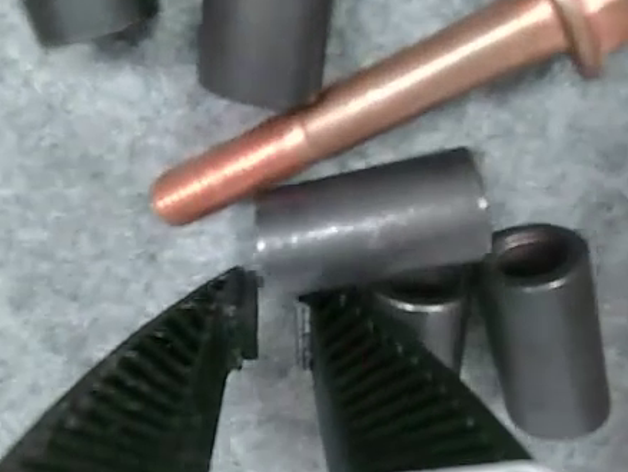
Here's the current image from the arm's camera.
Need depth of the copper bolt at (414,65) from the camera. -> Close to 89 millimeters.
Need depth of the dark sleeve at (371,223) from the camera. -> Close to 97 millimeters.
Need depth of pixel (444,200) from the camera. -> Close to 96 millimeters.
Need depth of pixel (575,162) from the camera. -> Close to 104 millimeters.
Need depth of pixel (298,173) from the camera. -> Close to 104 millimeters.
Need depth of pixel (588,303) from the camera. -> Close to 106 millimeters.
